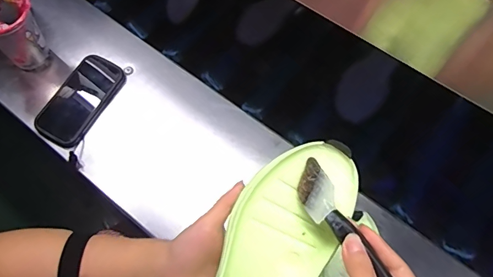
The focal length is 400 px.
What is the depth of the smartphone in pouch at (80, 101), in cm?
66.9
